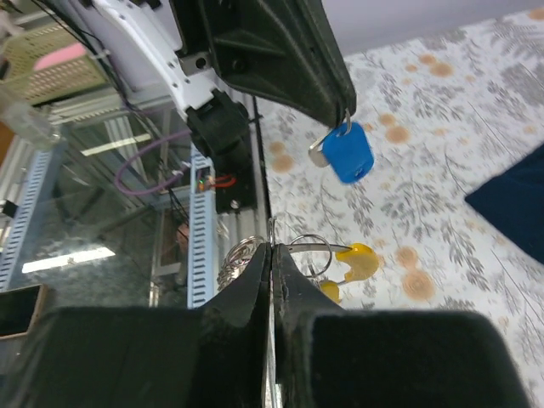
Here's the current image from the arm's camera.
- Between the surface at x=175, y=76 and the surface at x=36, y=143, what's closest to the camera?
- It's the surface at x=175, y=76.
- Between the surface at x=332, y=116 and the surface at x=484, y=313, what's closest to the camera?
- It's the surface at x=332, y=116.
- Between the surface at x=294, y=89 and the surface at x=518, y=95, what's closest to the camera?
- It's the surface at x=294, y=89.
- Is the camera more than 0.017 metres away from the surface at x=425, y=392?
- yes
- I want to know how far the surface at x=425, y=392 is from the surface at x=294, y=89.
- About 0.138 metres.
